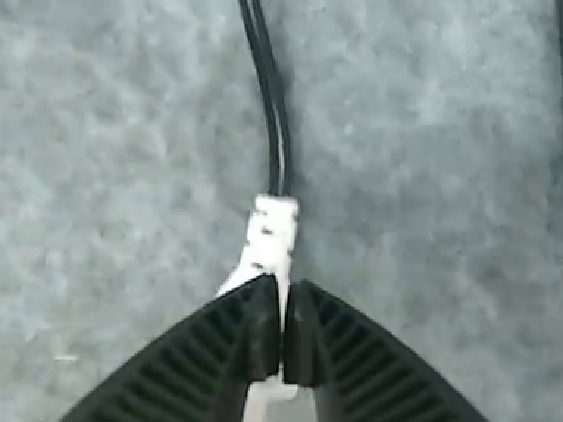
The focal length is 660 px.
For this image, determine the depth of the spot at pixel (110, 272). Reply in plain English. Answer: The camera sees the spot at pixel (110, 272) at a depth of 14.3 centimetres.
Do you think the spot at pixel (43, 288) or the spot at pixel (265, 313) is closer to the camera? Reply in plain English. Answer: The nearer to the camera, of the spot at pixel (43, 288) and the spot at pixel (265, 313), is the spot at pixel (265, 313).
How far does the spot at pixel (183, 128) lie from the point of view of this shot? Reply in plain English. Answer: Along the camera's viewing axis, the spot at pixel (183, 128) is 13.6 centimetres out.
